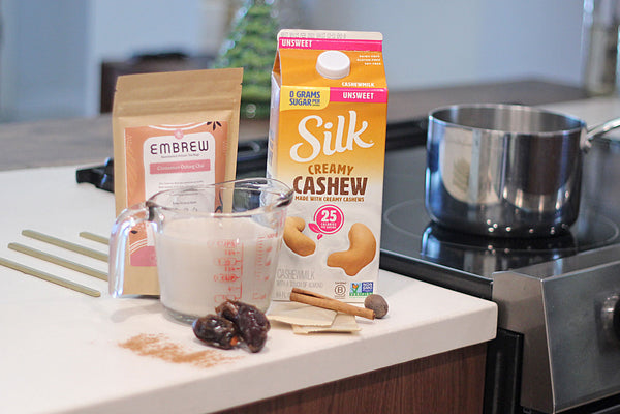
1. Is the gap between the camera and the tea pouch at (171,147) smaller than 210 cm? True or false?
True
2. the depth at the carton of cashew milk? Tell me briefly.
The estimated depth of the carton of cashew milk from the camera is 108.6 cm.
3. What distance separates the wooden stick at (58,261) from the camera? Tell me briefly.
From where the picture was taken, the wooden stick at (58,261) is about 118.5 cm away.
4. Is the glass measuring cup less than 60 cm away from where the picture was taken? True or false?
False
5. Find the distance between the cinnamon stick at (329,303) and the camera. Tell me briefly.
From where the picture was taken, the cinnamon stick at (329,303) is about 107.6 cm away.
